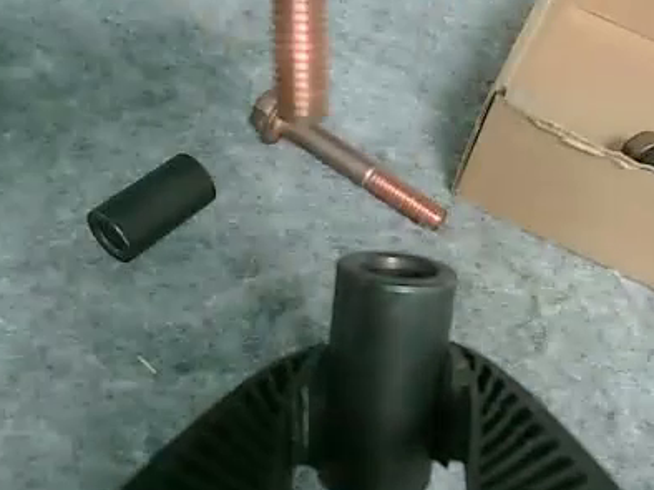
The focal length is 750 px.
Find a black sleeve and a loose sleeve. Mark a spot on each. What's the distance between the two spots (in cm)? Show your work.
Black sleeve: pixel (389, 374), depth: about 11.1 cm
Loose sleeve: pixel (150, 206), depth: about 21.6 cm
Difference in the image plane: about 7.8 cm
Depth difference = 21.6 - 11.1 = 10.5 cm
Distance = sqrt(difference in the image plane^2 + depth difference^2) = sqrt(7.8^2 + 10.5^2) = 13.1 cm
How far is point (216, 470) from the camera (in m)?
0.093
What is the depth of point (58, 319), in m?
0.200
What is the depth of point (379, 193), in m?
0.251
